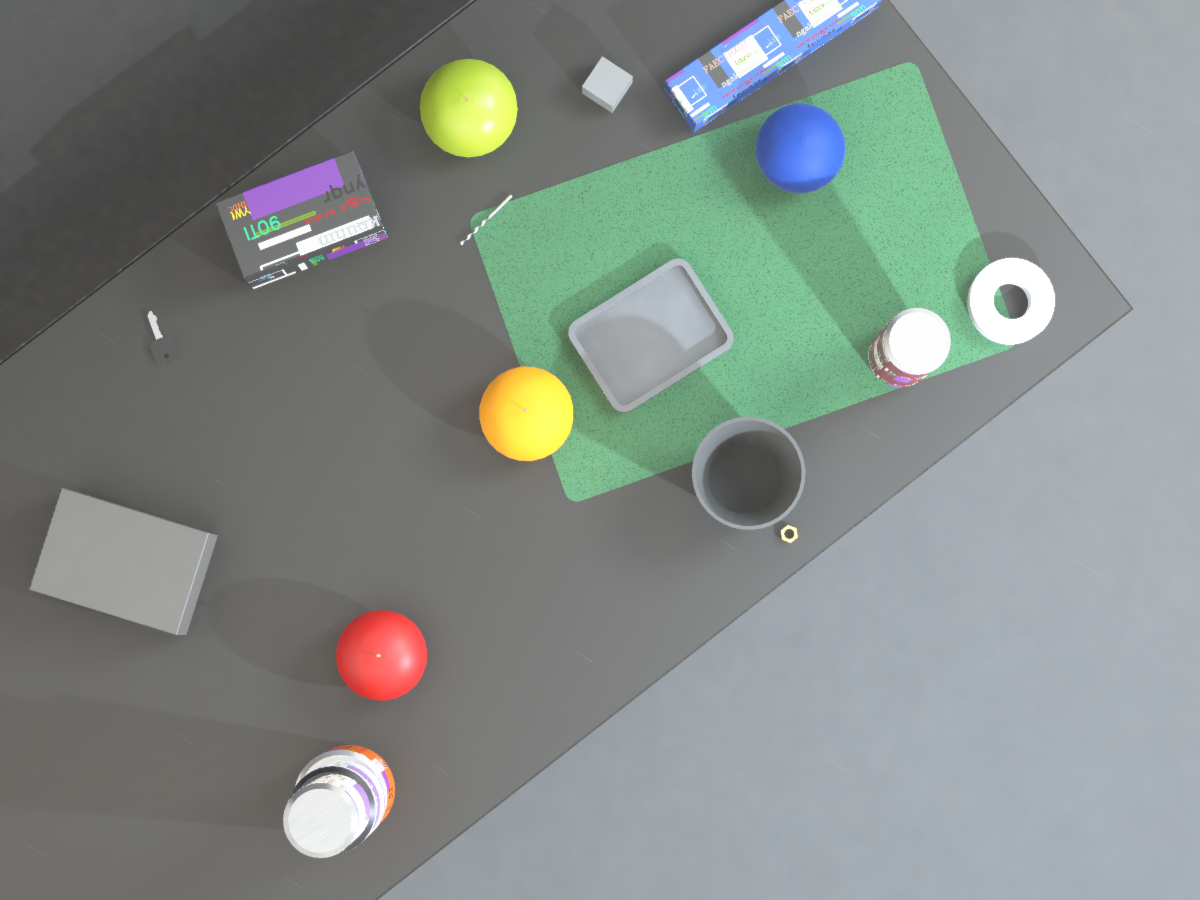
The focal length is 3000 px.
Question: Between the box near (123,562) and the key near (161,343), how far is it? Use m. No need to be exact.
Answer: About 0.2 metres, straight-line.

Question: How much farther into the scene does the spot at (583,87) lie than the can near (326,816)? Use m. No need to be exact.
Answer: The spot at (583,87) is 0.4 metres farther back.

Question: I want to know how far the can near (326,816) is from the spot at (621,340). Use m. No need to be exact.
Answer: 0.6 metres

Question: Tell me how far into the scene the key near (161,343) sits, measured from the camera. Use m. No need to be exact.
Answer: About 2.5 metres from the camera.

Question: Straight-line distance, the spot at (705,77) to the spot at (583,87)? Use m. No need to be exact.
Answer: I get 0.1 metres.

Question: What's the distance from my viewpoint to the box near (123,562)? Use m. No need to be exact.
Answer: Estimated at 2.4 metres.

Question: Please tell me the depth of the spot at (705,77) as seen from the camera. Use m. No need to be exact.
Answer: The camera is 2.5 metres from the spot at (705,77).

Question: What's the distance from my viewpoint to the spot at (710,113)? Use m. No need to be exact.
Answer: Maybe 2.5 metres.

